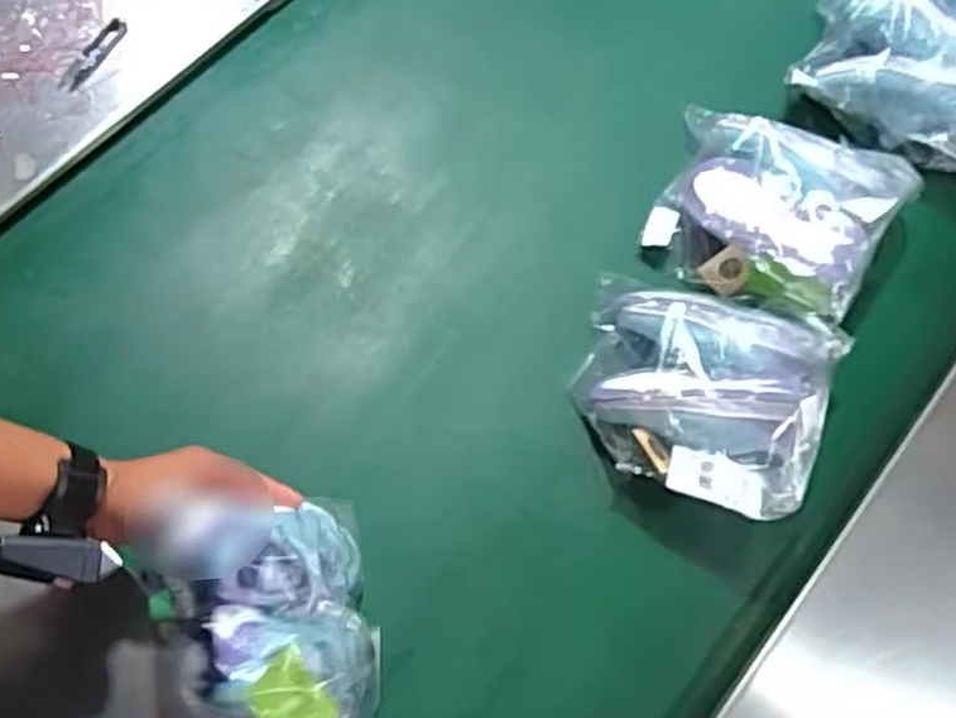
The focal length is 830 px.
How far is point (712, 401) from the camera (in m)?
0.712
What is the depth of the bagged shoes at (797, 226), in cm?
82.7
